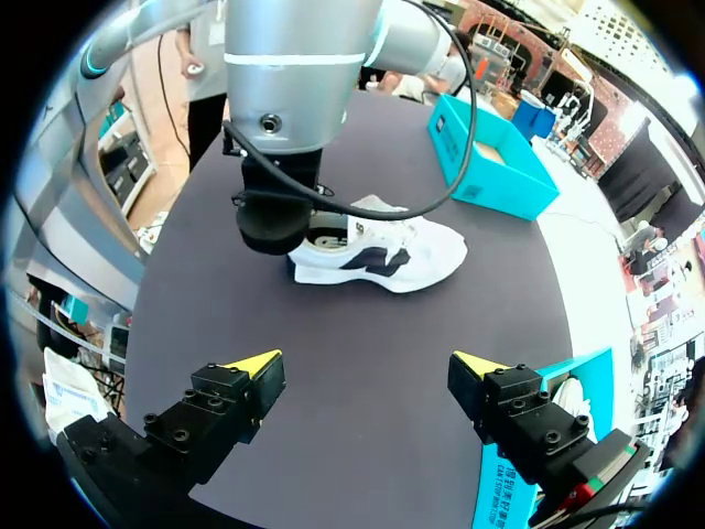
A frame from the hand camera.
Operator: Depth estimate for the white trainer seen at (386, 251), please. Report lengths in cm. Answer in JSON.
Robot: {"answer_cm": 32}
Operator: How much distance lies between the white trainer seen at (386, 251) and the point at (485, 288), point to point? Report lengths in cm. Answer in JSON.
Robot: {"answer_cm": 24}
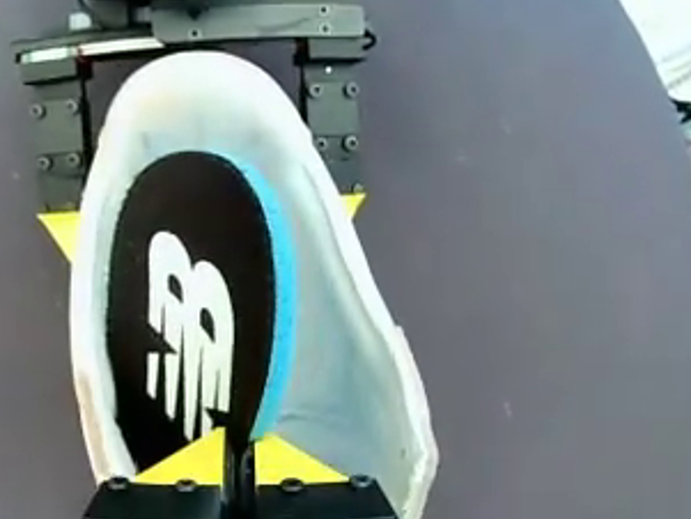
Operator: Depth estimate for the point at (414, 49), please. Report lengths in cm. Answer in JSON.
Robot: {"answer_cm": 28}
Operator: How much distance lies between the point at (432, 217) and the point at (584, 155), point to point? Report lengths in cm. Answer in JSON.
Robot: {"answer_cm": 14}
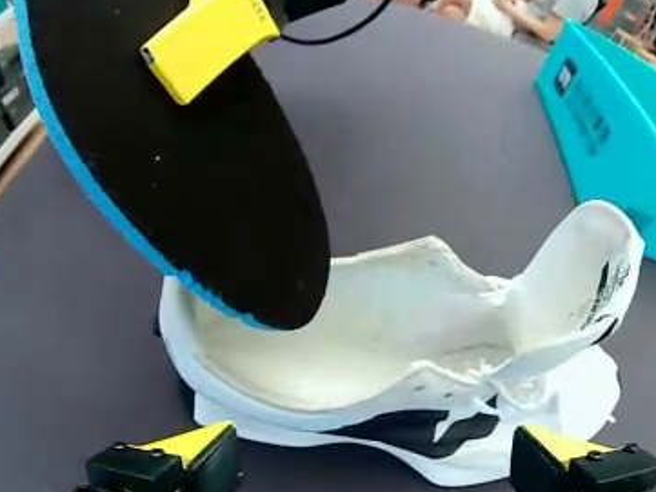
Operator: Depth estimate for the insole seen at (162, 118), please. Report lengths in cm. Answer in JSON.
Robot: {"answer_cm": 9}
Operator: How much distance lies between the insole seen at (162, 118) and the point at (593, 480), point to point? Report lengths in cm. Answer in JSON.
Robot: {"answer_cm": 13}
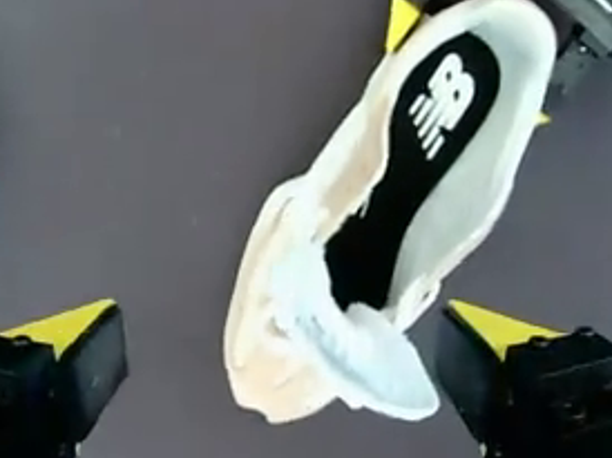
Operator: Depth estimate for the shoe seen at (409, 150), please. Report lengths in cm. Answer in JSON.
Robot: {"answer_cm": 28}
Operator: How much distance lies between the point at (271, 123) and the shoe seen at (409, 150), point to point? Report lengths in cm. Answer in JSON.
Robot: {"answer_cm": 9}
